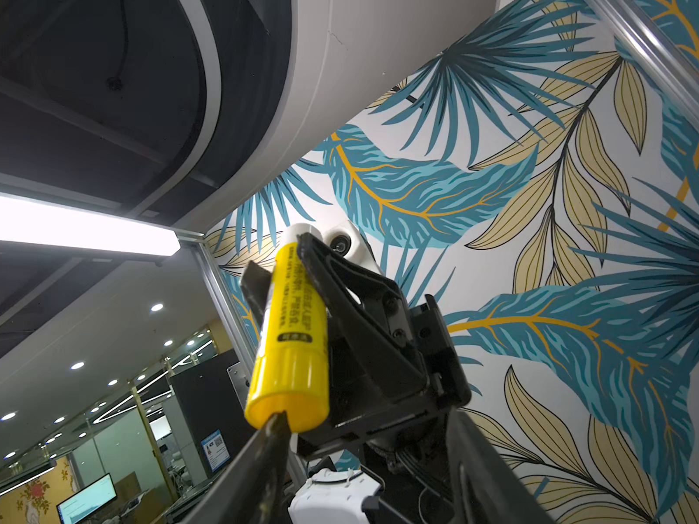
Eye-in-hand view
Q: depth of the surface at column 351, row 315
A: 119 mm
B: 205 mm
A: A
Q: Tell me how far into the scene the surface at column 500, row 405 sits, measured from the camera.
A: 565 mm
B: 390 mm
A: A
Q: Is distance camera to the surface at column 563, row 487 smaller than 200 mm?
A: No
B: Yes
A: A
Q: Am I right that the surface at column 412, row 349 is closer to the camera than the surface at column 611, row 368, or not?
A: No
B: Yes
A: B
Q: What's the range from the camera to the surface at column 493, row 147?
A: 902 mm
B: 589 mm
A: B
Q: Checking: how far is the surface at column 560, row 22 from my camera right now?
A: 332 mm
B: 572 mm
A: B
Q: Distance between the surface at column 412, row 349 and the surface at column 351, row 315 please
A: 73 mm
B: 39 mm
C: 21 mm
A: B
